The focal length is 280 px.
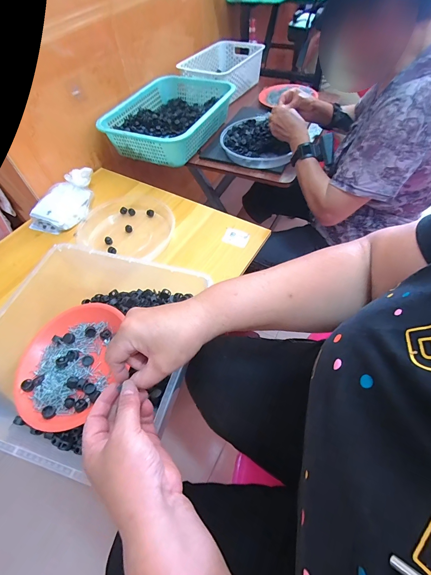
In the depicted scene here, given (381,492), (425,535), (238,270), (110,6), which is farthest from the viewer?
(110,6)

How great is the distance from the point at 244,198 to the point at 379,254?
0.981m

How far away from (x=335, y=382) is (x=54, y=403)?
406 mm

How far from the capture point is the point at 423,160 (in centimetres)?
58.5

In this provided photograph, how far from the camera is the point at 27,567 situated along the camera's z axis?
3.120ft

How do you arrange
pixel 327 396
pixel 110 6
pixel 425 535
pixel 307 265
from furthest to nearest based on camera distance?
1. pixel 110 6
2. pixel 307 265
3. pixel 327 396
4. pixel 425 535

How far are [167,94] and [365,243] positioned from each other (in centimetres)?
115.9

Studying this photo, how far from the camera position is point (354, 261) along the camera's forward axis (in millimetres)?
315

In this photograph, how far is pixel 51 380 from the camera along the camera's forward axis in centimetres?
44.3

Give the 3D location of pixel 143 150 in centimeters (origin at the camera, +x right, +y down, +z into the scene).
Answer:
(-22.6, -42.7, 87.7)

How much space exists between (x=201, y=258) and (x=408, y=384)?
1.785 feet

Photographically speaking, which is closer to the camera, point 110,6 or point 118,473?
point 118,473

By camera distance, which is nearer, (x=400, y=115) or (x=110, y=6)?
(x=400, y=115)

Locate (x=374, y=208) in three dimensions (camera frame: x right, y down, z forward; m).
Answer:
(0.411, -0.204, 0.727)

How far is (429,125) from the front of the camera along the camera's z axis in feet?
1.810

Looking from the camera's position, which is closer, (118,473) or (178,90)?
(118,473)

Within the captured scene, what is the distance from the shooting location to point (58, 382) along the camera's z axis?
441mm

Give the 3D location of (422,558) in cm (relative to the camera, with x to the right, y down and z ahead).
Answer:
(9.8, 12.8, 13.3)

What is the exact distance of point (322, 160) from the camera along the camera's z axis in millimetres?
712

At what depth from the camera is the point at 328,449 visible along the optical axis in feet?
0.643

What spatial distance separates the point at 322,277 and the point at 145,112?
3.434 ft

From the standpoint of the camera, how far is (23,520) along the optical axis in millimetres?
1011

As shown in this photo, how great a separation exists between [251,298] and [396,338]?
140 mm
